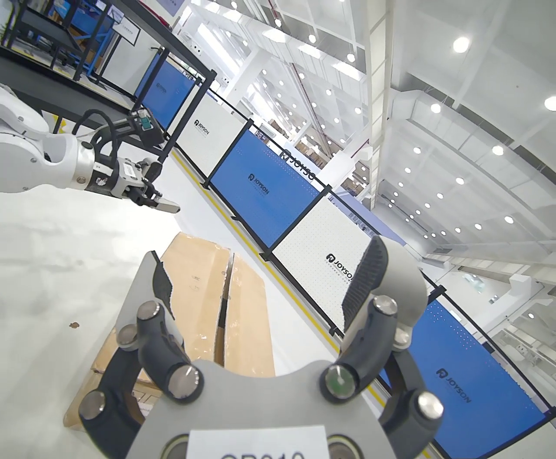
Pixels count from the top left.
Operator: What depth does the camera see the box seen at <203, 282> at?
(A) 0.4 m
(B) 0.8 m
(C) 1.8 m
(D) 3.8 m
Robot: (A)
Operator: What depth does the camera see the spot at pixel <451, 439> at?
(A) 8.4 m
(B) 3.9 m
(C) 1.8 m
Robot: (C)
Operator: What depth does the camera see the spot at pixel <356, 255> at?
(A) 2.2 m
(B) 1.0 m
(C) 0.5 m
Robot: (A)
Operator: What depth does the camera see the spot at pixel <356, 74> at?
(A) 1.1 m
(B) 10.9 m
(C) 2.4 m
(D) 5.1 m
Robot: (D)
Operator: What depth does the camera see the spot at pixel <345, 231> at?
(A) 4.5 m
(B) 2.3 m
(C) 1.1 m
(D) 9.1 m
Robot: (B)
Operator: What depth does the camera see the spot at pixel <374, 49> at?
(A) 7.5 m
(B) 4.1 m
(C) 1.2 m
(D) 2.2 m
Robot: (B)
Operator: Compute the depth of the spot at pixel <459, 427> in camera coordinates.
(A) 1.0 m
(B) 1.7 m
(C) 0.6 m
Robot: (B)
